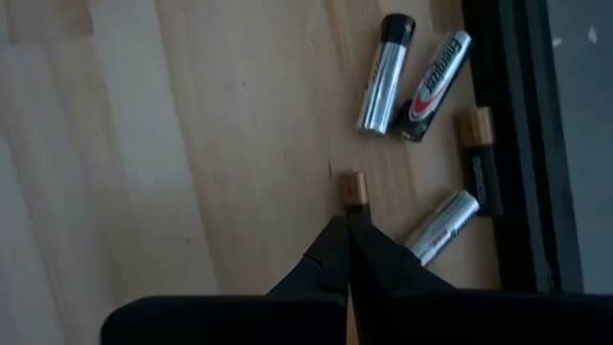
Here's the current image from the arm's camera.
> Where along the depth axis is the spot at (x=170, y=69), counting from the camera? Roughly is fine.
Somewhere near 12 cm.
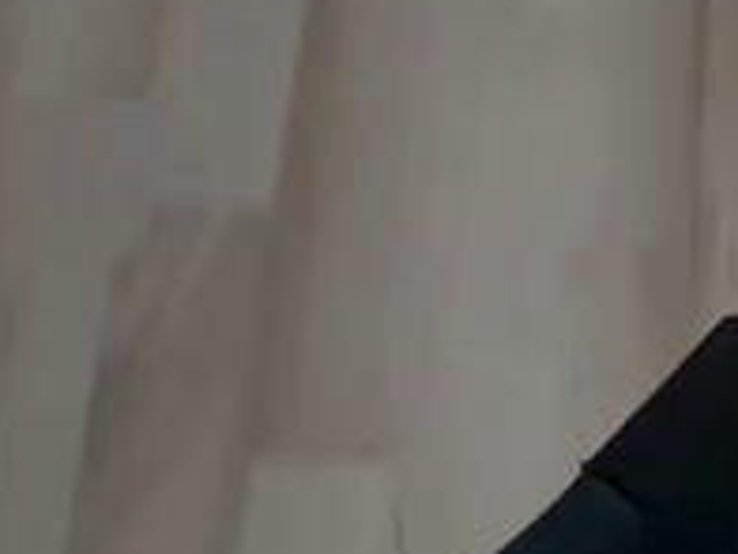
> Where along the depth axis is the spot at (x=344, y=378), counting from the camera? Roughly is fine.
Somewhere near 40 cm.
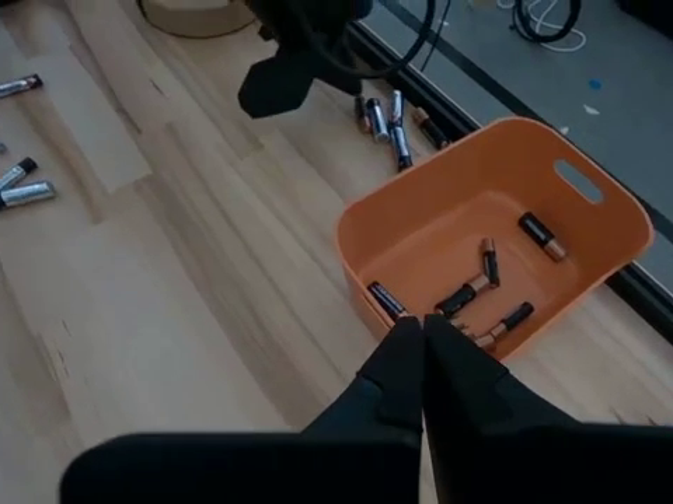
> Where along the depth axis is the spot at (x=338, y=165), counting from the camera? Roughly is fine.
Somewhere near 43 cm.
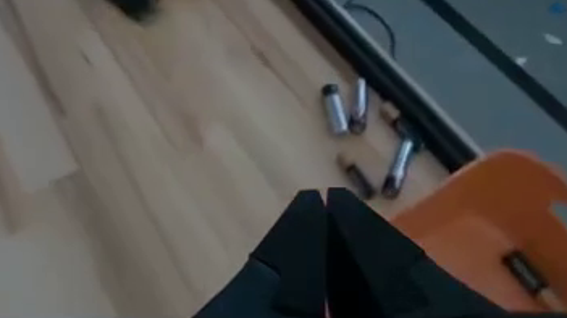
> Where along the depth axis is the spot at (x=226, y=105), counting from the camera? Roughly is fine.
Somewhere near 45 cm.
